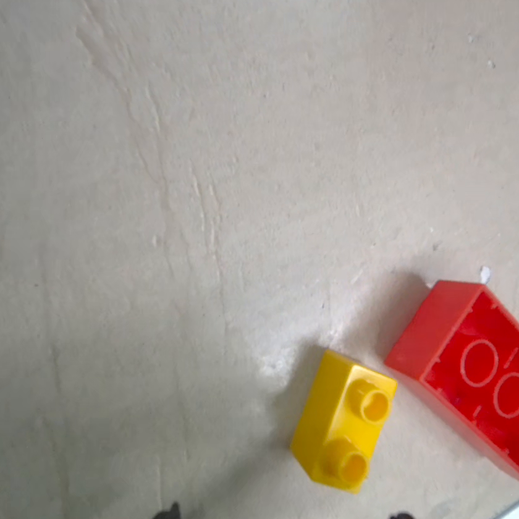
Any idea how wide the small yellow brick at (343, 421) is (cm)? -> Around 2 centimetres
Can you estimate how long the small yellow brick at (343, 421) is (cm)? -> Around 3 centimetres
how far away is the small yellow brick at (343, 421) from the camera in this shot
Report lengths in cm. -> Around 11 centimetres
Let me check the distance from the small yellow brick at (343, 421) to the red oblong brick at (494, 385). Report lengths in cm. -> Around 5 centimetres
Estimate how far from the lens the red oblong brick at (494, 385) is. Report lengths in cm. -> Around 12 centimetres
